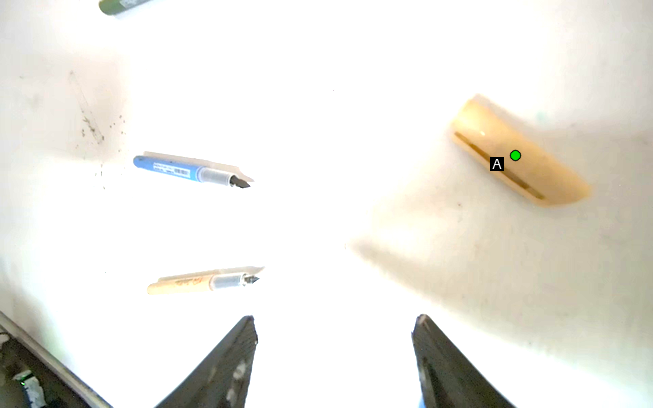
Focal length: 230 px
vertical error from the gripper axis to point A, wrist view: up 5.9 centimetres
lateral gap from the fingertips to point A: right 7.9 centimetres
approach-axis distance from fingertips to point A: 3.2 centimetres
